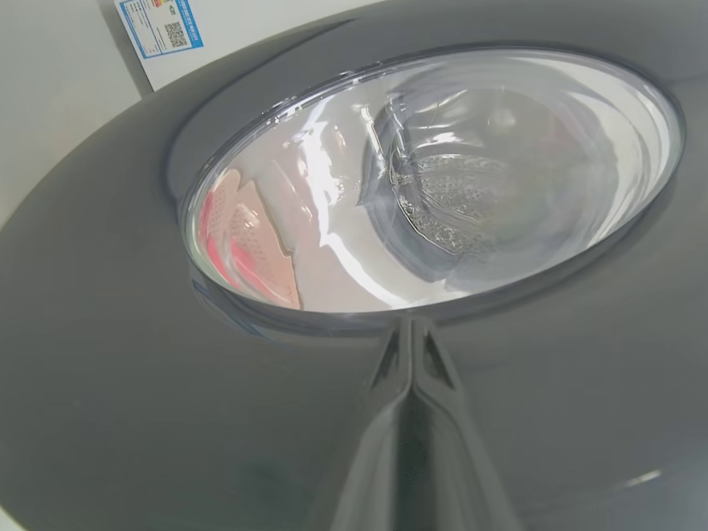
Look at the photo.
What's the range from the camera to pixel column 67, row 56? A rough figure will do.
about 51cm

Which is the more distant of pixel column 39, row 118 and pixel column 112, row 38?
pixel column 112, row 38

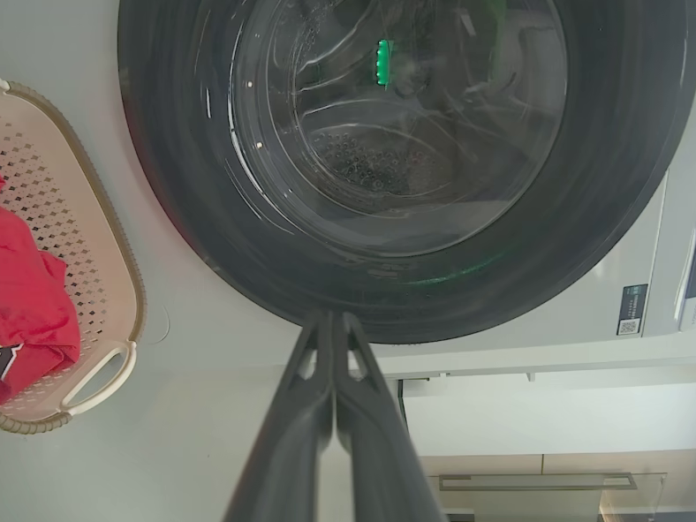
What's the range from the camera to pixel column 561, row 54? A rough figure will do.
about 39cm

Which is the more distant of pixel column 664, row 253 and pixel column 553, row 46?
pixel column 664, row 253

